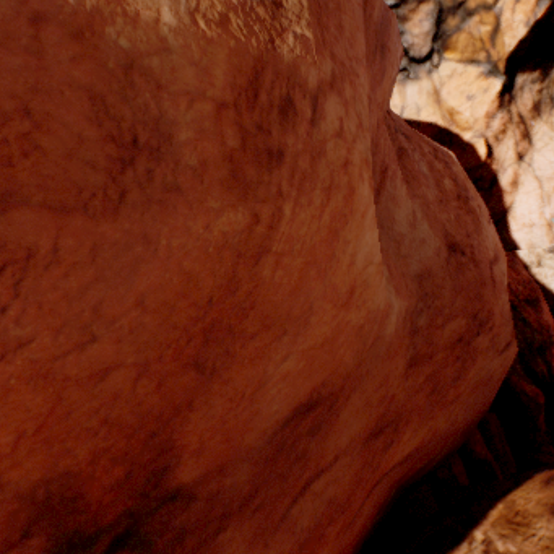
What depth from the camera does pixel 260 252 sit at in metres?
2.61

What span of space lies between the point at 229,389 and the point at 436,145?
6.14m

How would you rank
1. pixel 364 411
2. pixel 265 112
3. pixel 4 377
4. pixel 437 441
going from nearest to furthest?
pixel 4 377, pixel 265 112, pixel 364 411, pixel 437 441

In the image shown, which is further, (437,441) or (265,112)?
(437,441)

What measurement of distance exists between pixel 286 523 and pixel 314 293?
6.88ft

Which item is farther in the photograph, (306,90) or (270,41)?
(306,90)

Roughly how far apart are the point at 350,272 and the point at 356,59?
1484mm

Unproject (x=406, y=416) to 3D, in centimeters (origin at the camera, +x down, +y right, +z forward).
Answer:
(143, 137, 546)

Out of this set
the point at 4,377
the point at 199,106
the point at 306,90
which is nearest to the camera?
the point at 4,377

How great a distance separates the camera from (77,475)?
2.58 metres

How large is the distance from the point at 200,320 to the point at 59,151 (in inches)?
42.3

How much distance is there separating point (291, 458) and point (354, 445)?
3.02 feet

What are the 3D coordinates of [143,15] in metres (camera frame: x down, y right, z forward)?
(-0.97, -0.49, 1.89)

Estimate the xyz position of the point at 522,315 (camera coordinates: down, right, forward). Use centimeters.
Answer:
(115, 752, 1538)

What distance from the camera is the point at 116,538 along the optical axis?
10.4 feet

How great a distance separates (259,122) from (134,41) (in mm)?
700

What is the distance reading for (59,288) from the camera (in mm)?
1867

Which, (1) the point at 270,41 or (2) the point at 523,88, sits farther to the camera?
(2) the point at 523,88

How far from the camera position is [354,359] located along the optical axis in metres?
4.14

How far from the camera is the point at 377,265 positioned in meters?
3.81

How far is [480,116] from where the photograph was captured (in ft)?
63.5

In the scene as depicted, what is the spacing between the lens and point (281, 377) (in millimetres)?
3404

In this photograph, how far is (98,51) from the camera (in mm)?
1772
